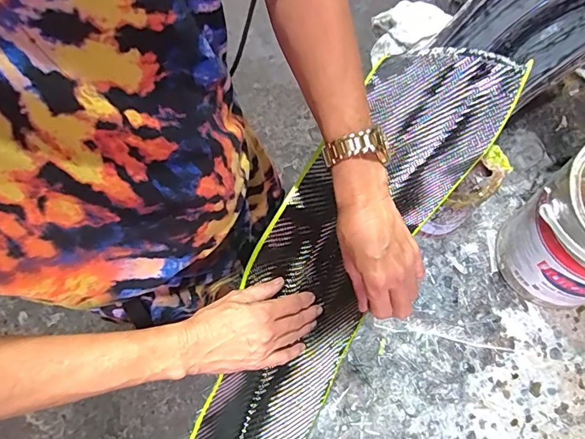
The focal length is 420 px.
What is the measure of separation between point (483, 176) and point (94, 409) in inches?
52.94

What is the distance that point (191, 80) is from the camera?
0.371 metres

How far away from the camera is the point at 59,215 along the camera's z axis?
31.2 cm

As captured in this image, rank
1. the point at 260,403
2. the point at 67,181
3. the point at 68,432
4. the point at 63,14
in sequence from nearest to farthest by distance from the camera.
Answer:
1. the point at 63,14
2. the point at 67,181
3. the point at 260,403
4. the point at 68,432

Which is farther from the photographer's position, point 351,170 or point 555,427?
point 555,427

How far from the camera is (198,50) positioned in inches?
14.01

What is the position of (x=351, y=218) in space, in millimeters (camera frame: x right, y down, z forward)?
(58, 1, 398)

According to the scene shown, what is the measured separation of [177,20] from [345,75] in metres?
0.149

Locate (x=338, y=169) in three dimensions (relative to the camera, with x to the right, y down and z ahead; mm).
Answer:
(45, -43, 397)

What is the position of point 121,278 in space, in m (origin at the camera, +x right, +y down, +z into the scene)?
(-0.159, 0.060, 0.411)

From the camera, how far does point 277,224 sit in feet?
1.639

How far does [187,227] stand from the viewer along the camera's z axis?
0.412 m

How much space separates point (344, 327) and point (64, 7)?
1.266ft

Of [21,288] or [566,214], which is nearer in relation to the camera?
[21,288]

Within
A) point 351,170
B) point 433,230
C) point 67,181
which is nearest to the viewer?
point 67,181

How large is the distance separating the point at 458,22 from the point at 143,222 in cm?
43.3

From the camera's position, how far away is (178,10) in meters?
0.312

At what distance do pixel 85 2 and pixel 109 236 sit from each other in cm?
17.2

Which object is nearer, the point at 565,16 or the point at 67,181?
the point at 67,181

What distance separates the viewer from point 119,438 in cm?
128.5

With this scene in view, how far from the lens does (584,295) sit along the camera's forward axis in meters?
0.491

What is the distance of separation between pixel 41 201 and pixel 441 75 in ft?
1.442

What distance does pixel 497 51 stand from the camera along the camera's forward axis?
50.3cm
